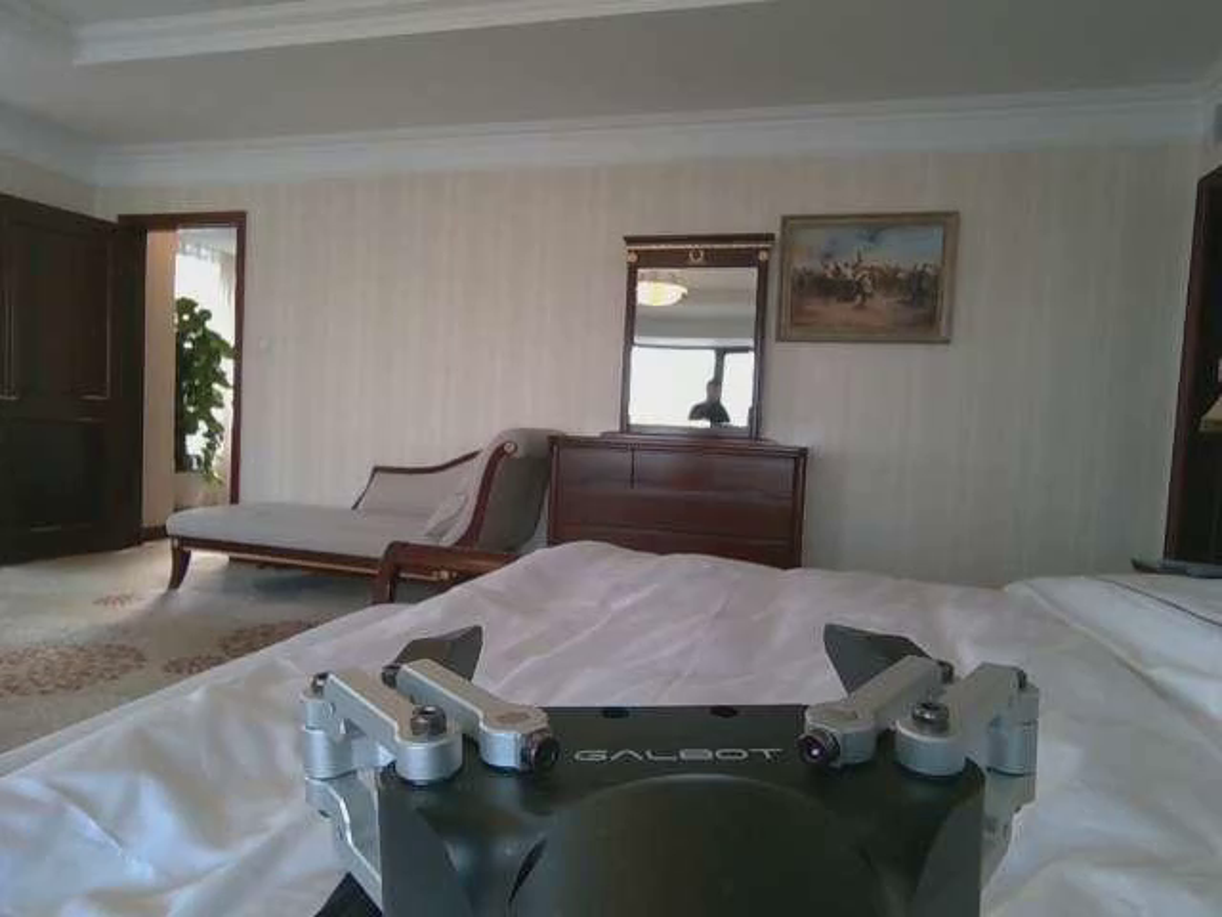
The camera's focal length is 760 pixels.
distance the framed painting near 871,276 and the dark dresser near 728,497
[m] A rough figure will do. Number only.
1.3
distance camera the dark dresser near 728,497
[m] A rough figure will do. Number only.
3.3
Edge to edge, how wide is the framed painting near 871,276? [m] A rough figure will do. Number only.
0.8
